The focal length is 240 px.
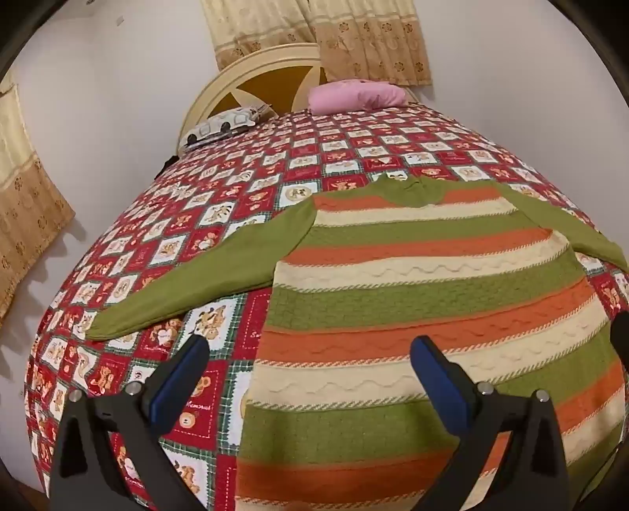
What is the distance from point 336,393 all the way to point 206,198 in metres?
0.558

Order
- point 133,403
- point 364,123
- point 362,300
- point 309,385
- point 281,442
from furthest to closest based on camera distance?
point 364,123 > point 362,300 > point 309,385 > point 281,442 > point 133,403

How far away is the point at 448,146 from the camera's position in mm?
519

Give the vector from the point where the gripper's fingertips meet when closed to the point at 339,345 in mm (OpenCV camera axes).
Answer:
(29, 35, 74)

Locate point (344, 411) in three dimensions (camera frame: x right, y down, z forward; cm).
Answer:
(2.9, 11.2, 16.1)

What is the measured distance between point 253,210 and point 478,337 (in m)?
0.420

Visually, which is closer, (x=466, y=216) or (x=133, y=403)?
(x=133, y=403)

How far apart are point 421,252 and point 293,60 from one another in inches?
66.99

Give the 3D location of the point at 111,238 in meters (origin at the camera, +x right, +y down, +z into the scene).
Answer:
(-0.680, -0.102, 0.625)

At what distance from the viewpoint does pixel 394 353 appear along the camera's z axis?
0.186 meters

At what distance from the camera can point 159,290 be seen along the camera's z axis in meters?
0.328

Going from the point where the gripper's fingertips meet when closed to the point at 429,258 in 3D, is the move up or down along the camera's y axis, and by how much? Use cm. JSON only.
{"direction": "up", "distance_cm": 4.5}

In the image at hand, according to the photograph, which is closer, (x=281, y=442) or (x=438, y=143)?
(x=281, y=442)

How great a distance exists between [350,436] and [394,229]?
0.855 ft

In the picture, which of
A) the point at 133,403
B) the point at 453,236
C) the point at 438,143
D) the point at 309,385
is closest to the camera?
the point at 133,403

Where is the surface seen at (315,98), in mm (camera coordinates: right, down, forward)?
(45, -907, 1058)

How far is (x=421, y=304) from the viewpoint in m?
0.215

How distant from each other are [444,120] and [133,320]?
1207 millimetres

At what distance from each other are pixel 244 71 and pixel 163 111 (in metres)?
0.756

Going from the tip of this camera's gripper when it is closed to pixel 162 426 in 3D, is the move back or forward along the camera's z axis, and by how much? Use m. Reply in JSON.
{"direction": "back", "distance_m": 0.074}

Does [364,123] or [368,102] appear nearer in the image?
[364,123]

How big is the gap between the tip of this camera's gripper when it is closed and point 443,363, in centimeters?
7.5

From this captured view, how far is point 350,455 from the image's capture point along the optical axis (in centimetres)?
13.5

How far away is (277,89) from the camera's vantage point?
1354 mm

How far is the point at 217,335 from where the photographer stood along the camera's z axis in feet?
0.817

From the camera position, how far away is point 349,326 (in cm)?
21.7

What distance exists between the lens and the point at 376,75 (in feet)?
3.991
